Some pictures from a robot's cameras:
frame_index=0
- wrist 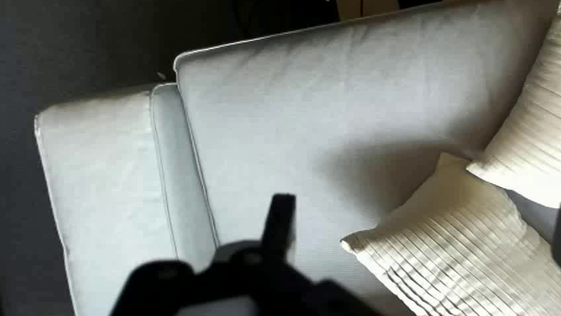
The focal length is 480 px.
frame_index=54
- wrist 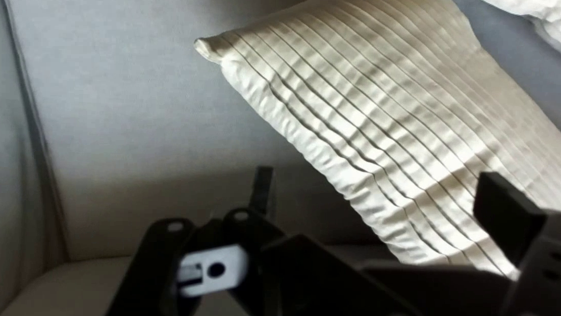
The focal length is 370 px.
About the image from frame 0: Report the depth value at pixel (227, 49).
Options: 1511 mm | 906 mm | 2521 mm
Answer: 906 mm
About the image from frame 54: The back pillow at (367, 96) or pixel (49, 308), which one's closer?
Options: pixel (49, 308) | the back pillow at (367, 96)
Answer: the back pillow at (367, 96)
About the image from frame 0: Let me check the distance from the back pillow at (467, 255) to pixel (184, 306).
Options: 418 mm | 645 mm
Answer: 645 mm
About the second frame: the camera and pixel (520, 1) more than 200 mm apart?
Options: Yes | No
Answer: Yes
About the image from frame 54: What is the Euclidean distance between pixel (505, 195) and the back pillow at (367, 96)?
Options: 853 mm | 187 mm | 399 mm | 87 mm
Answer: 187 mm
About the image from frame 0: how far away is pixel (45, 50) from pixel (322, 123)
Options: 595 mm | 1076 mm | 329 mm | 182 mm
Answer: 1076 mm
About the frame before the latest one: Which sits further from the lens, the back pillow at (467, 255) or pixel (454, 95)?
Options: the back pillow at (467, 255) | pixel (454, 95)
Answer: pixel (454, 95)
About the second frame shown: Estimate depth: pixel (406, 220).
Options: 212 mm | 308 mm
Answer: 308 mm
